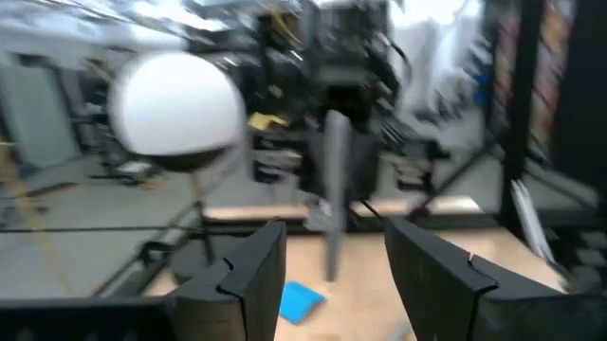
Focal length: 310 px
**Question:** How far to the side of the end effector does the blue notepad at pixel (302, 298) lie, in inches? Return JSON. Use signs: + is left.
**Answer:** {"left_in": 0.7}

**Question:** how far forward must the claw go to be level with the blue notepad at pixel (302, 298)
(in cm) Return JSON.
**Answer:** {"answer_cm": 31.1}

